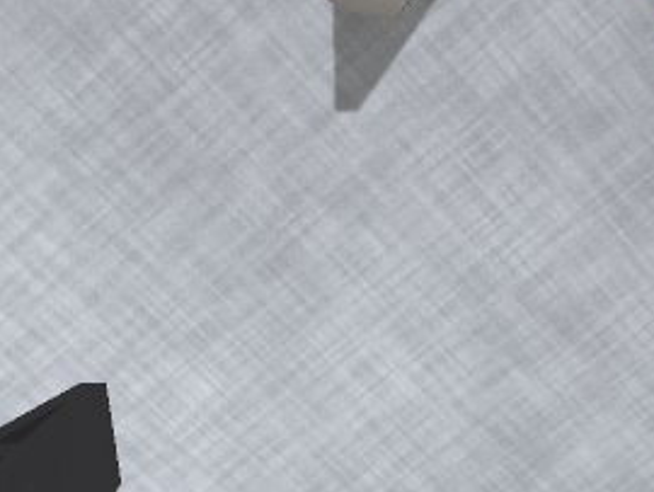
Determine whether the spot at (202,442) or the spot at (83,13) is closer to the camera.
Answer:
The spot at (83,13)
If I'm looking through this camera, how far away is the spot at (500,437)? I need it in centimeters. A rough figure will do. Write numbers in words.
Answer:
Fifteen centimetres
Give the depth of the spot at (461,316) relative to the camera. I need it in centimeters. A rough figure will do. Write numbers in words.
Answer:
Fourteen centimetres
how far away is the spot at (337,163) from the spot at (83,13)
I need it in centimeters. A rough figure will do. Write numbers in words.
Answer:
Four centimetres
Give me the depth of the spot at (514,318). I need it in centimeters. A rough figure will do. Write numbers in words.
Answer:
Fourteen centimetres
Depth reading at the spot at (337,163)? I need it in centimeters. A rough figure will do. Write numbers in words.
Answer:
Thirteen centimetres
